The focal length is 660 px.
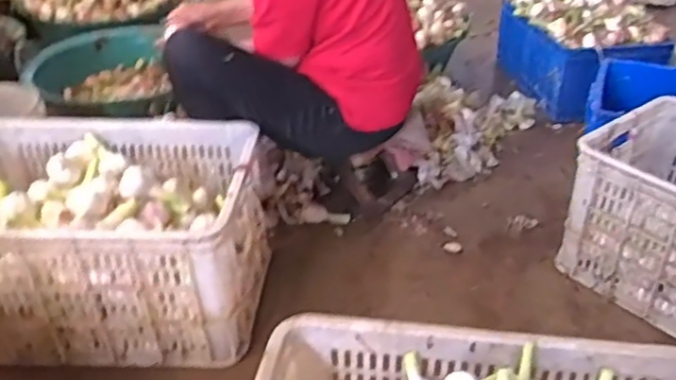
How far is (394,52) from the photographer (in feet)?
4.67

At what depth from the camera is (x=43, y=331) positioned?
3.763 ft

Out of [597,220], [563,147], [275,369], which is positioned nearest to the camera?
[275,369]

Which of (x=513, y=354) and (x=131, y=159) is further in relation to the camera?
(x=131, y=159)

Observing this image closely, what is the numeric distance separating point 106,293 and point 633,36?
1746mm

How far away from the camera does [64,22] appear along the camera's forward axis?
240.5 cm

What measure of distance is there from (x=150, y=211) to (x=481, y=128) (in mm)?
1097

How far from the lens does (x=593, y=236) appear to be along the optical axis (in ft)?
4.16

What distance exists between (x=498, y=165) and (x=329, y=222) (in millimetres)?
527

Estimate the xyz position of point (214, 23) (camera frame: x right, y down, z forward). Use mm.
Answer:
(-291, -398, 1640)

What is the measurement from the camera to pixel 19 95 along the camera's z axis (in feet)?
5.19

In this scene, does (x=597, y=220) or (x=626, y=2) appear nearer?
(x=597, y=220)

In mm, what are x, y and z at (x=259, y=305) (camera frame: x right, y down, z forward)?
(-158, 237, 1346)

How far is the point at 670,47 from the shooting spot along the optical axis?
6.391 ft

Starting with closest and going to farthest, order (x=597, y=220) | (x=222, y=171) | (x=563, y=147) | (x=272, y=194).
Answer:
(x=597, y=220)
(x=222, y=171)
(x=272, y=194)
(x=563, y=147)

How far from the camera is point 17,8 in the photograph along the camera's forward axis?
98.21 inches

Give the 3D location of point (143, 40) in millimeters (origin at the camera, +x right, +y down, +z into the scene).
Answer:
(-642, -497, 2302)

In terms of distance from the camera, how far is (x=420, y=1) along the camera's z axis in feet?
7.77

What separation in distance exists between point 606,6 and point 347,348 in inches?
68.75

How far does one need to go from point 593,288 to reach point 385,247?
0.45 metres

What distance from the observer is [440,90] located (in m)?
1.94

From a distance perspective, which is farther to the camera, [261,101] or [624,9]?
[624,9]

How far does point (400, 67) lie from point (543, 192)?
1.784ft
